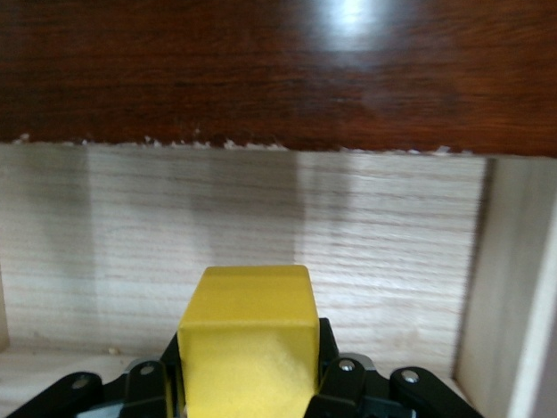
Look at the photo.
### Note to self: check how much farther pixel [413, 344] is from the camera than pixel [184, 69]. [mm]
It's 107 mm deeper.

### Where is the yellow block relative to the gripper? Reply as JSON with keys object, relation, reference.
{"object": "yellow block", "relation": "between", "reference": "black gripper fingers"}

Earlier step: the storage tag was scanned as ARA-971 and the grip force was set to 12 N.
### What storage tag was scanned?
The scanned storage tag was ARA-971.

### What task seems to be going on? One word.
Placing

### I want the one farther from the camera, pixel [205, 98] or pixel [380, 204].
I'd go with pixel [380, 204].

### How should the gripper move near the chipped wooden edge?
Slowly, without scraping it

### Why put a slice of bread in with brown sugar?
To keep it soft

